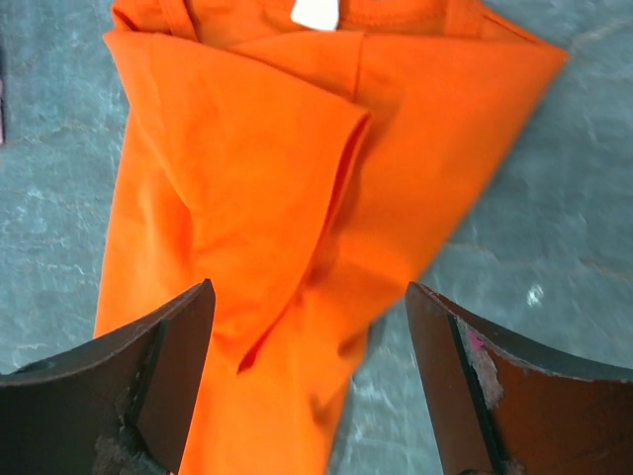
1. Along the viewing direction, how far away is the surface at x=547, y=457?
0.064 m
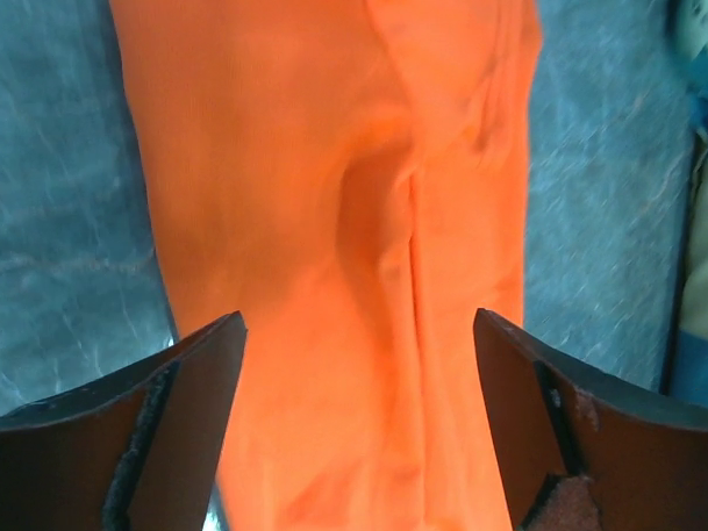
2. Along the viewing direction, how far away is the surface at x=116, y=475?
0.072 m
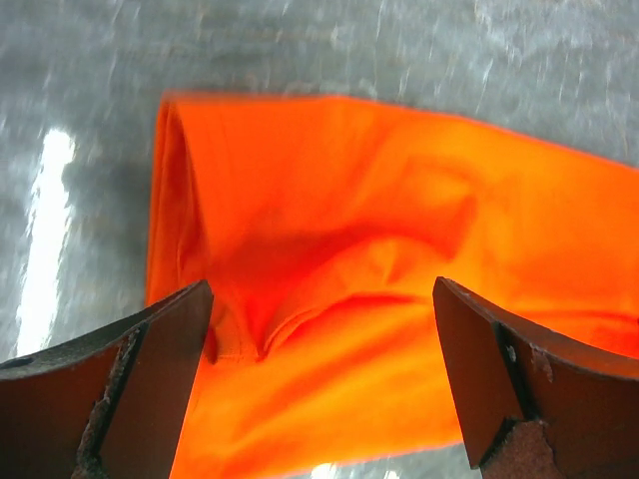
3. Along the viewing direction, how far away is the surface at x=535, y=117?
0.237 m
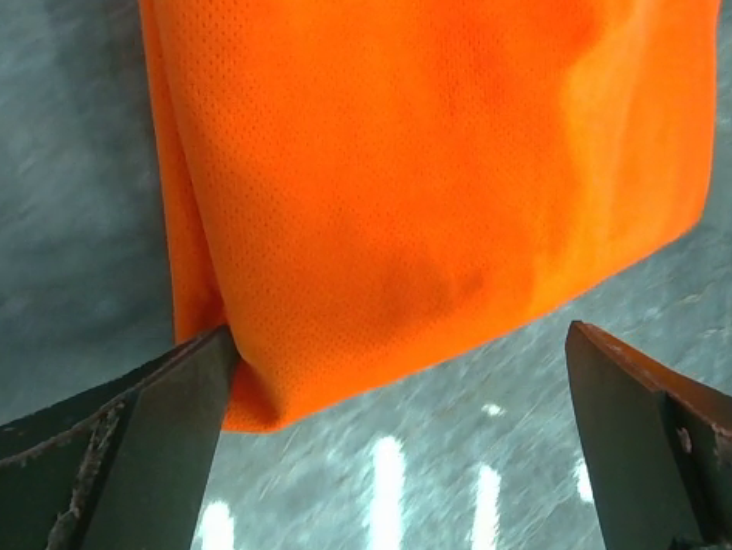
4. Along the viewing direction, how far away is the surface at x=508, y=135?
0.167 m
